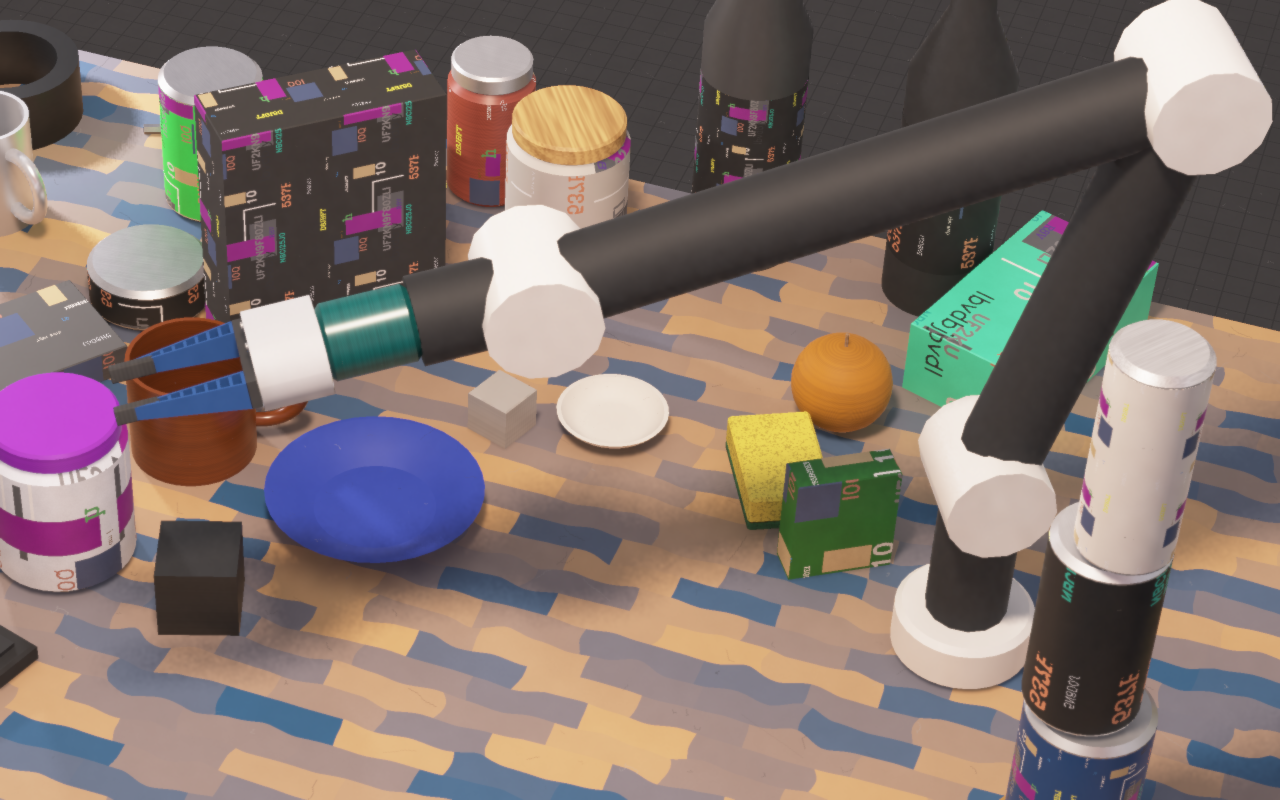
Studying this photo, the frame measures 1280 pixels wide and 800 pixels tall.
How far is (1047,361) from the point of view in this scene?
5.664 feet

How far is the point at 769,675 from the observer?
1868mm

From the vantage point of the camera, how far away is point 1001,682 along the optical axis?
186.7 centimetres

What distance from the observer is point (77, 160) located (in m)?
2.245

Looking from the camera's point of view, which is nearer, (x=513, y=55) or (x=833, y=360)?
(x=833, y=360)

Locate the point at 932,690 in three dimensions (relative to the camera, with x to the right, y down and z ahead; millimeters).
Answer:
(181, 180, 1865)

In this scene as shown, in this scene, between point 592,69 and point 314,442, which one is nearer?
point 314,442

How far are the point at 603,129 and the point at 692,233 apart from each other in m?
0.461

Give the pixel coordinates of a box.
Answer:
(838, 513)

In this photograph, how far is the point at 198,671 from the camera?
1846mm

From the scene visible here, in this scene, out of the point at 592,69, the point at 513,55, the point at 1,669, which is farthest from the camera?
the point at 592,69

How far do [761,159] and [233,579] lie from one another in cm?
51.5

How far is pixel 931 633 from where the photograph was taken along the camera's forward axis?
185.3cm

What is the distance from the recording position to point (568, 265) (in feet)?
5.431

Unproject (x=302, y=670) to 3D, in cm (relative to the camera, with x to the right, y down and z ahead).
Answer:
(-20.7, 16.6, 185.1)

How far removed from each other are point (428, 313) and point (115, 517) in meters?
0.329

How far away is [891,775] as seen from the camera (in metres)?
1.808

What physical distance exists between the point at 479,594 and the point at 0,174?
505mm
